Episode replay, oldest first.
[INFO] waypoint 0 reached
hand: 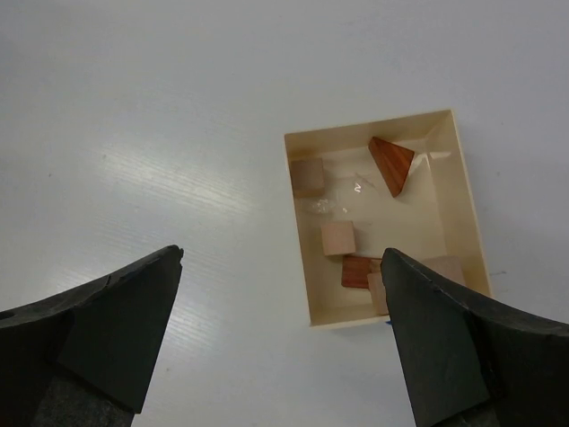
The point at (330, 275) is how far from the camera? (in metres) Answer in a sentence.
In camera coordinates, the point at (330, 275) has a depth of 0.352 metres.

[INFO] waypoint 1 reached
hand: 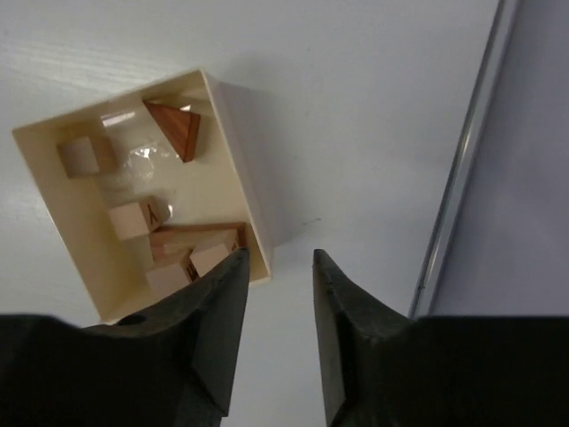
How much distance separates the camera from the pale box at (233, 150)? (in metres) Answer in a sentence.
From where the picture was taken, the pale box at (233, 150) is about 0.292 metres away.

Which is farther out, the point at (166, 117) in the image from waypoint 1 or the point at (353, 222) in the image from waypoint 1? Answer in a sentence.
Between the point at (166, 117) in the image from waypoint 1 and the point at (353, 222) in the image from waypoint 1, the one lying at greater depth is the point at (353, 222) in the image from waypoint 1.

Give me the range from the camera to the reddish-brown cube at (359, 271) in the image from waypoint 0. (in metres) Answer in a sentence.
The depth of the reddish-brown cube at (359, 271) in the image from waypoint 0 is 0.339 metres.

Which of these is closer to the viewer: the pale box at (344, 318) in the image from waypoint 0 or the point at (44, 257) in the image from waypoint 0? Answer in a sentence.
Between the pale box at (344, 318) in the image from waypoint 0 and the point at (44, 257) in the image from waypoint 0, the one that comes first in depth is the pale box at (344, 318) in the image from waypoint 0.

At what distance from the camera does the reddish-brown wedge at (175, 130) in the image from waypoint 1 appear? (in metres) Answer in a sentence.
The reddish-brown wedge at (175, 130) in the image from waypoint 1 has a depth from the camera of 0.295 metres.

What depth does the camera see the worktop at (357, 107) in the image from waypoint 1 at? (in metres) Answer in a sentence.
From the lens, the worktop at (357, 107) in the image from waypoint 1 is about 0.318 metres away.

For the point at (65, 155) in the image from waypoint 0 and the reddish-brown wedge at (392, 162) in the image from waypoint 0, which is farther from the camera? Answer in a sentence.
Of the point at (65, 155) in the image from waypoint 0 and the reddish-brown wedge at (392, 162) in the image from waypoint 0, the one with the larger depth is the point at (65, 155) in the image from waypoint 0.

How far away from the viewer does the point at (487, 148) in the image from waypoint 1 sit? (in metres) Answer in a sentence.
From the look of it, the point at (487, 148) in the image from waypoint 1 is 0.331 metres from the camera.

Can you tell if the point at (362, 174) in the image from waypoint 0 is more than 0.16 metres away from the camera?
Yes.

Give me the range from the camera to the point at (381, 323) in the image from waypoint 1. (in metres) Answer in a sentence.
The distance from the camera to the point at (381, 323) in the image from waypoint 1 is 0.072 metres.

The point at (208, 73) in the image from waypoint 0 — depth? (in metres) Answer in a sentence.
The camera sees the point at (208, 73) in the image from waypoint 0 at a depth of 0.393 metres.

